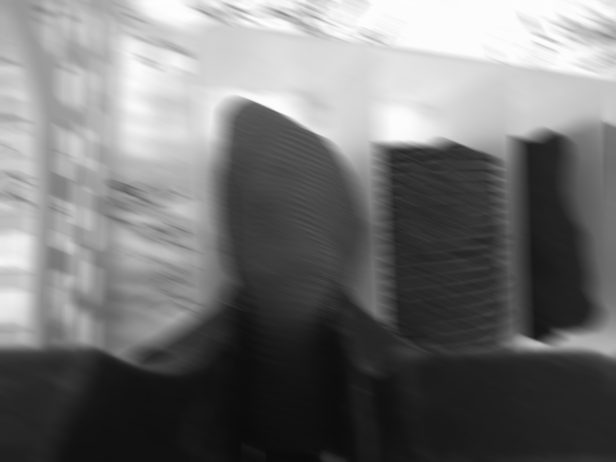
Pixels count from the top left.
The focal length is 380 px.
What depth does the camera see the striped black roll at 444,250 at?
0.161 meters
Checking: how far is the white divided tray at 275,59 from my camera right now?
0.160 meters
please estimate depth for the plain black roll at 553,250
0.186 meters
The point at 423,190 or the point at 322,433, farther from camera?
The point at 423,190
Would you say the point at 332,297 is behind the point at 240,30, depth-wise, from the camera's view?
No
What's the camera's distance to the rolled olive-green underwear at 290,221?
0.117 meters
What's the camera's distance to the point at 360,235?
0.139 meters
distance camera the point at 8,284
0.153 meters
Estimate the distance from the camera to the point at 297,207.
0.119 meters
